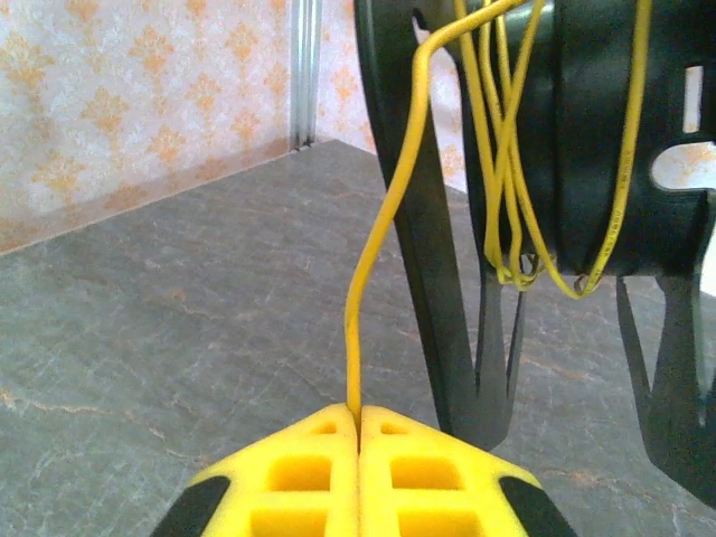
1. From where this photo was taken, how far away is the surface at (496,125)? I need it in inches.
I'd estimate 5.0in.
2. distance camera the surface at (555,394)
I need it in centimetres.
About 37.5cm from the camera.
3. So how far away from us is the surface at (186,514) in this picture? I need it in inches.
Approximately 2.2in.
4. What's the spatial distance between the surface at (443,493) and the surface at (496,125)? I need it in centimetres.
About 10.2cm.
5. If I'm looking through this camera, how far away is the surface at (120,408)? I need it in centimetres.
Roughly 32.1cm.
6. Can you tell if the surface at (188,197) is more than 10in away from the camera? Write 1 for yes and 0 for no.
1
